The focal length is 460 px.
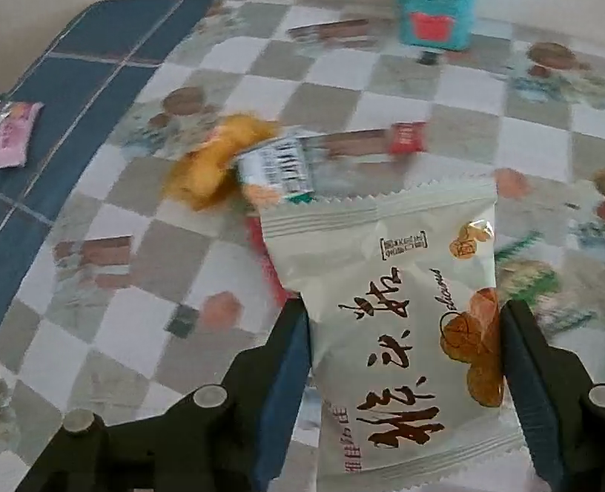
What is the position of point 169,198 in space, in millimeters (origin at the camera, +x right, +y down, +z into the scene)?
(-120, -39, 393)

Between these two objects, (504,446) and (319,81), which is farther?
(319,81)

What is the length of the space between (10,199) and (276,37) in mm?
359

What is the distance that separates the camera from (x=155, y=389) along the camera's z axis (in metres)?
0.312

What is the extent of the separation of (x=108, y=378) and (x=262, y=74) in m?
0.326

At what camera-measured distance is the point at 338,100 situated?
1.351 ft

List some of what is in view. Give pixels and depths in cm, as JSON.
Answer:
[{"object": "checked tablecloth", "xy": [464, 99], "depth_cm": 38.6}]

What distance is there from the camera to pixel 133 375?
32.0 centimetres

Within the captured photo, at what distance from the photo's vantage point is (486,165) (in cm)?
34.6

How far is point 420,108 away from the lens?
1.278ft

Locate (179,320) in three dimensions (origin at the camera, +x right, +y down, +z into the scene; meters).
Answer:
(-0.095, 0.057, 0.335)

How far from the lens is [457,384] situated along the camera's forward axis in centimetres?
10.7

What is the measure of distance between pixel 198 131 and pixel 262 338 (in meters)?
0.216

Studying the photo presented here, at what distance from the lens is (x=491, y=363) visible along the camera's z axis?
0.105 metres

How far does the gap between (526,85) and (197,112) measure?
33.0 cm

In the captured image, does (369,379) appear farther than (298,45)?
No

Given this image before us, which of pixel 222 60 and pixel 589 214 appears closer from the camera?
pixel 589 214

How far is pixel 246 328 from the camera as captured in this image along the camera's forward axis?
0.323 metres
